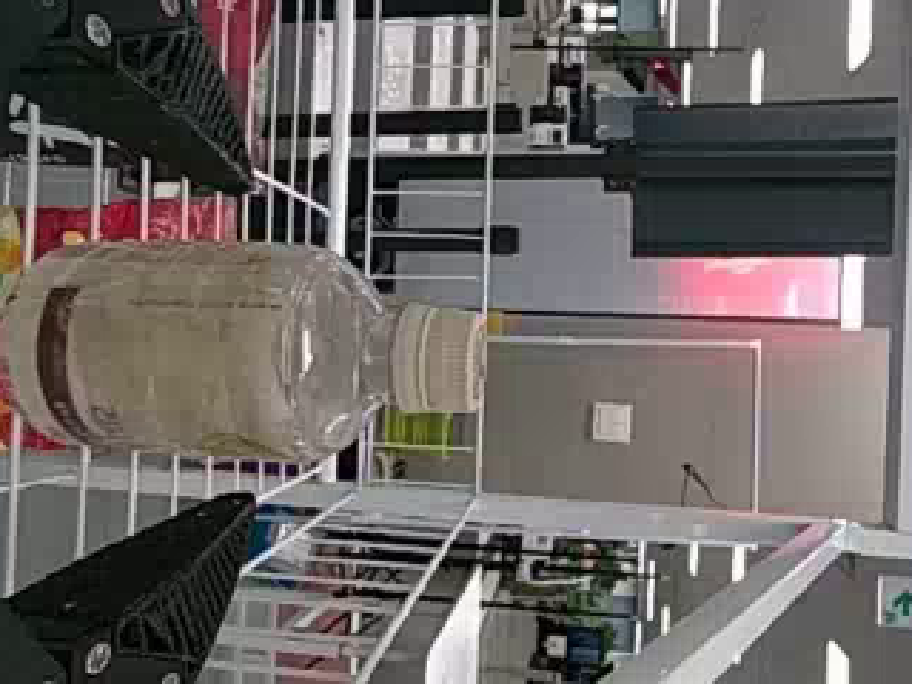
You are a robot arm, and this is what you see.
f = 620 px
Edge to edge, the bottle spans 57 mm.
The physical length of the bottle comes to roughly 127 mm.
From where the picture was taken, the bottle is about 155 mm away.
